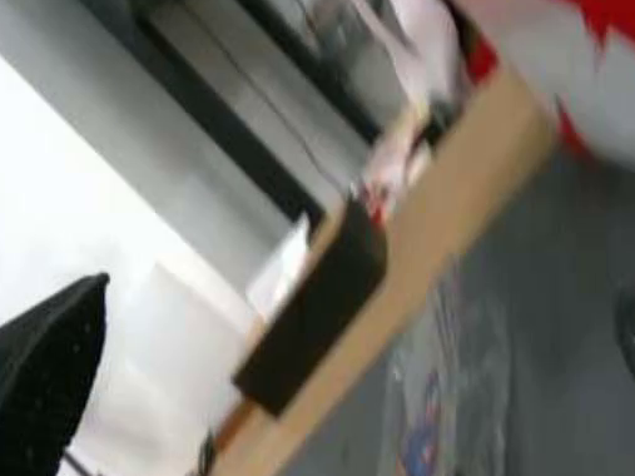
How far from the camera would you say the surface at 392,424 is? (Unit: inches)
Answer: 20.5 inches.
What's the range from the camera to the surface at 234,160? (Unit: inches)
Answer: 39.6 inches.
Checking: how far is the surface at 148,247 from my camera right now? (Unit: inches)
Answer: 36.2 inches.
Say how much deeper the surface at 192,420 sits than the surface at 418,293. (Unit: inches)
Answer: 15.8 inches.
